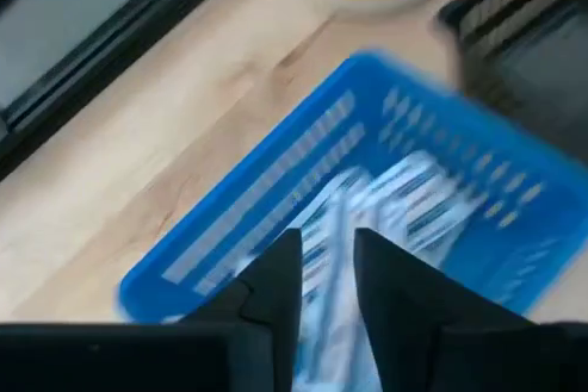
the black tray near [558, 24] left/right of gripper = right
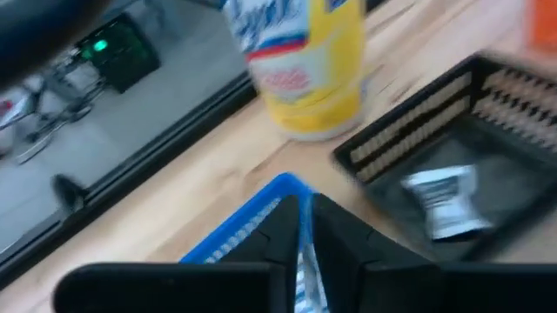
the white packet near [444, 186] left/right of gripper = right
